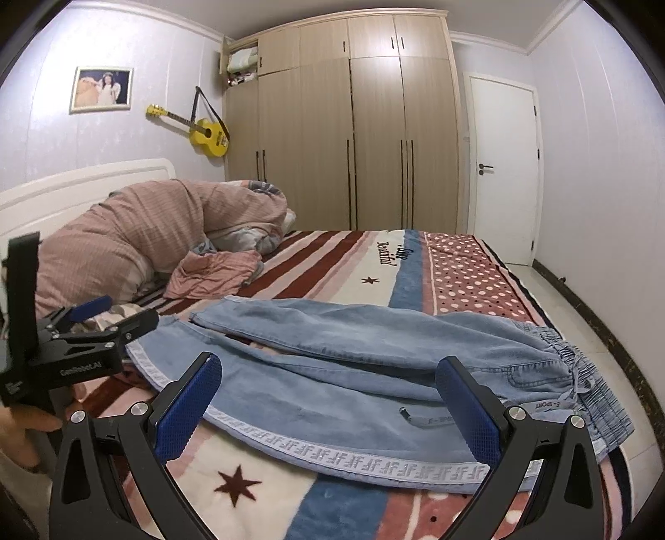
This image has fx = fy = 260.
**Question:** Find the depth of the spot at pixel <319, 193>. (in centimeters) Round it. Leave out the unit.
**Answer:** 204

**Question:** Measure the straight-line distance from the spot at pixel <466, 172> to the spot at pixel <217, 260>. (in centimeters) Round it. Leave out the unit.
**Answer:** 234

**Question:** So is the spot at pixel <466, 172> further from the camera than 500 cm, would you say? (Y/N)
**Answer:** N

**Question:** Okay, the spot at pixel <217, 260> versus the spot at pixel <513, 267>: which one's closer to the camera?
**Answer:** spot at pixel <217, 260>

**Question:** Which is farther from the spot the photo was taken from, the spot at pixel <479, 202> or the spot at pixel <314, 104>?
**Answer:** spot at pixel <479, 202>

